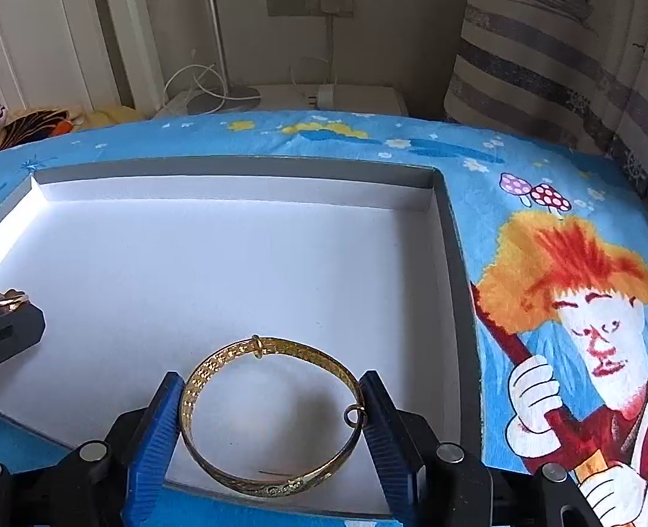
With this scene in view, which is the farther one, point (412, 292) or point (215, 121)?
point (215, 121)

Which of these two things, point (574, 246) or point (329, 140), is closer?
point (574, 246)

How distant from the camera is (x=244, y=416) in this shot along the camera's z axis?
13.3cm

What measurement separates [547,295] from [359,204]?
0.123 meters

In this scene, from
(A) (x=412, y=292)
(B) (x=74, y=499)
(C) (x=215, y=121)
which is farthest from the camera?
(C) (x=215, y=121)

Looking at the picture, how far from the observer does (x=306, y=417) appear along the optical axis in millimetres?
134

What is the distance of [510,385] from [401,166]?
0.419 feet

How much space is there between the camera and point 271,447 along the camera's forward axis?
0.410 feet

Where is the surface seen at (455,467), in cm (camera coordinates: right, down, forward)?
(3.0, 4.2, 6.7)

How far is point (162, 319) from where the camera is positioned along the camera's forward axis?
0.164m

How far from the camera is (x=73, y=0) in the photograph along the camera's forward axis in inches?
21.15

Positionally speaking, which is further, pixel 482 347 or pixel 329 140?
pixel 329 140

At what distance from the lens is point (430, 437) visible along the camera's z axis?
3.13 inches

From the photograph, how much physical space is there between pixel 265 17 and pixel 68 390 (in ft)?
2.567

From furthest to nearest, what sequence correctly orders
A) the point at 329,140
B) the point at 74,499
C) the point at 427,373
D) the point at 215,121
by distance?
1. the point at 215,121
2. the point at 329,140
3. the point at 427,373
4. the point at 74,499

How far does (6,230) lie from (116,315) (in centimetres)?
14.1

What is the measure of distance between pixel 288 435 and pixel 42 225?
0.758 feet

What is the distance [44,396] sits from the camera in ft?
0.427

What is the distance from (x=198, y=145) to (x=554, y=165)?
308 mm

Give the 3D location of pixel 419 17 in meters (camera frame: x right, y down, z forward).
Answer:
(0.218, -0.513, 0.635)

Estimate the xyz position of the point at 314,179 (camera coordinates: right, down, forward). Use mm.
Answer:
(-5, -49, 211)

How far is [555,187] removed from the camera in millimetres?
257

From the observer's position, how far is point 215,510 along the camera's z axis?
0.357 ft
